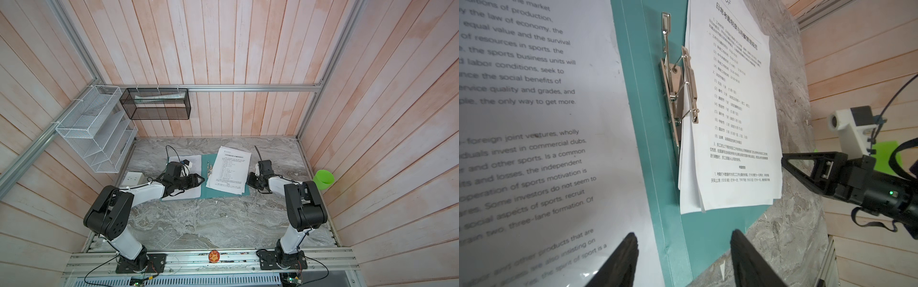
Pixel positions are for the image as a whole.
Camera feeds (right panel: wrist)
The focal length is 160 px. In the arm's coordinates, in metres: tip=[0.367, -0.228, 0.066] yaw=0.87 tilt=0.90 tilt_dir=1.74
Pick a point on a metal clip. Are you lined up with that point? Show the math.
Metal clip: at (677, 91)
Where the gripper would land, going straight down: (645, 223)
Error right in the image ~ 0.027 m
Error up in the image ~ 0.113 m
Image right, in the arm's axes = (cos(yaw), sin(yaw)) = (cos(0.87), sin(0.87)) = (0.645, 0.764)
Image up, in the arm's axes = (-sin(yaw), cos(yaw)) = (-0.764, 0.645)
Move = error right * image right + error up * image up = 0.027 * (0.645, 0.764) + 0.113 * (-0.764, 0.645) = (-0.069, 0.094) m
New position = tip + move = (0.367, -0.228) + (-0.069, 0.094) = (0.298, -0.134) m
Distance to move = sqrt((-0.069)**2 + 0.094**2) = 0.117 m
Lined up (within 0.02 m)? 0.117 >= 0.02, so no
